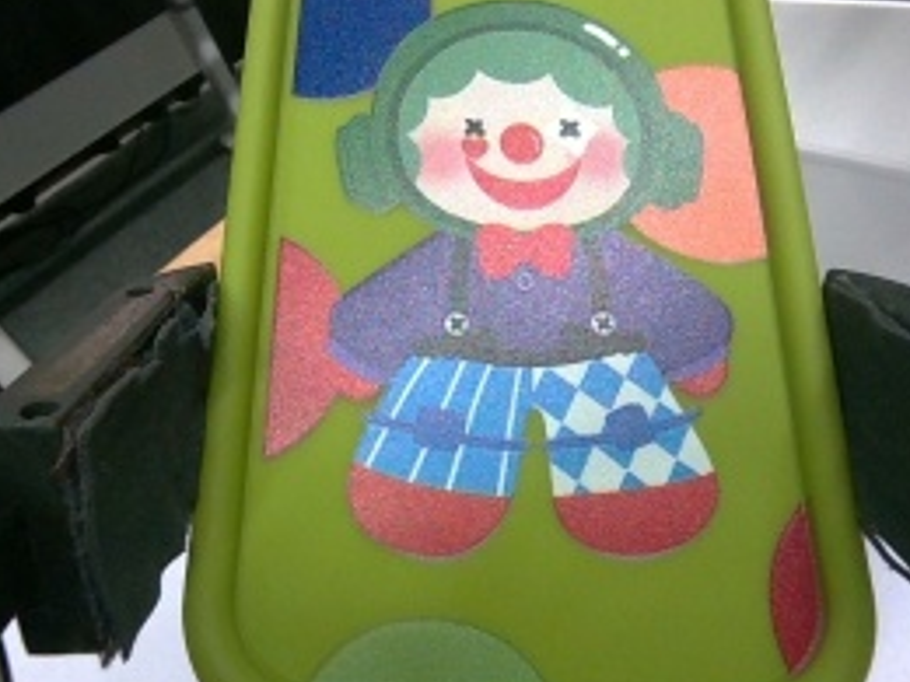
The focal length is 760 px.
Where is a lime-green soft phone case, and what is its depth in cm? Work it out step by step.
Location: (523, 508)
Edges: (222, 286), (817, 286)
Span in the image = 817 − 222 = 595 px
True span ≈ 6.9 cm
Depth = focal length × true span ÷ span in the image = 760 × 6.9 ÷ 595 = 8.8 cm
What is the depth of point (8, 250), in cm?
189.8
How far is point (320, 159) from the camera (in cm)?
9.4
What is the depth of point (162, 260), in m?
1.690
